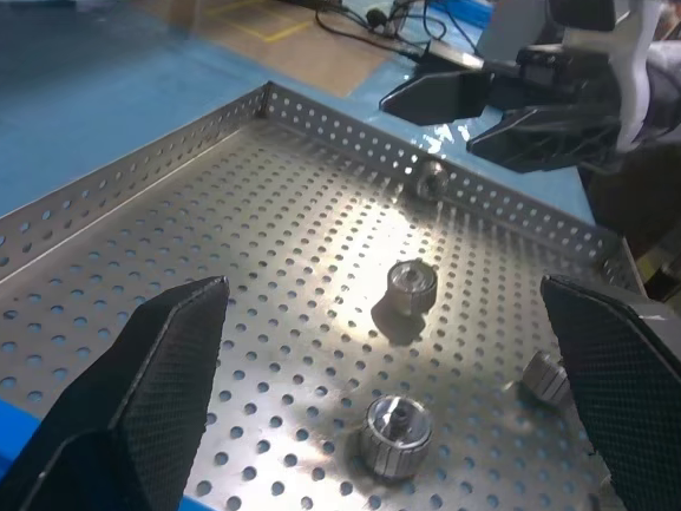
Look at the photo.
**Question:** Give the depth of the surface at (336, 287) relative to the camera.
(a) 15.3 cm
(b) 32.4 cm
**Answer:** b

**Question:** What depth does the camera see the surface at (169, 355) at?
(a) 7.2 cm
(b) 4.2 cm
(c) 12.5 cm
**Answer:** a

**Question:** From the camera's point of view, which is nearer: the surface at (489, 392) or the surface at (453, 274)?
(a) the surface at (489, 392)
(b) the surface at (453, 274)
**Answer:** a

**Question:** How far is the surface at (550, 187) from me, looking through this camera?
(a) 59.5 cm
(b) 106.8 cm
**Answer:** a

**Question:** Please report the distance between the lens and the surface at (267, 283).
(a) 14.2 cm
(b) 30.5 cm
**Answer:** b

